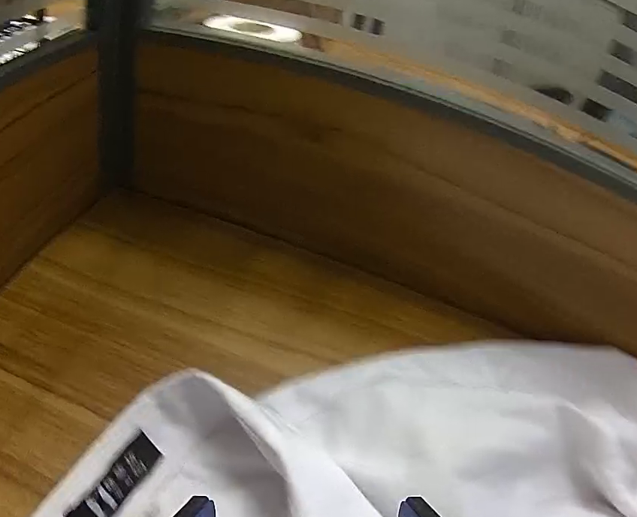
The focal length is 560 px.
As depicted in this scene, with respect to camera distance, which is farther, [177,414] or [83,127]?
[83,127]

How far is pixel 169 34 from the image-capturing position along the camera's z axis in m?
0.332

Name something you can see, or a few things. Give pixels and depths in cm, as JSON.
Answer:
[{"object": "white shirt", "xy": [505, 450], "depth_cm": 22.8}, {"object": "black neck label", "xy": [116, 485], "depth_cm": 20.5}, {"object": "wooden desk", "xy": [76, 330], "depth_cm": 27.9}]

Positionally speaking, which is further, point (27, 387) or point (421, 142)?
point (421, 142)

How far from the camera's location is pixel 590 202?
0.299 meters

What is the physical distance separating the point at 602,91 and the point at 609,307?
13.4cm

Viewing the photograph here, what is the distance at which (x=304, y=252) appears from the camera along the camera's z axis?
0.351 metres

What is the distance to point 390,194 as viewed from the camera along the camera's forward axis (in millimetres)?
351

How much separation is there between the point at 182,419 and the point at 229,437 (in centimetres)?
2.3

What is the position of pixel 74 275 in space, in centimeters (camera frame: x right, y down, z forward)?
(-14.2, 0.6, 30.9)

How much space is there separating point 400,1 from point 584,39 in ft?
0.333

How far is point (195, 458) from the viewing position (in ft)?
0.739

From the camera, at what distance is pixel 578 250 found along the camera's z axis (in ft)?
1.039

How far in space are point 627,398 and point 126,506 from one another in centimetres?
24.2

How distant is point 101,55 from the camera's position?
1.122 ft

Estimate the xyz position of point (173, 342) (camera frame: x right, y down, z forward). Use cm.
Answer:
(-7.4, 4.2, 28.1)

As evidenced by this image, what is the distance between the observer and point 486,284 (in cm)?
35.0
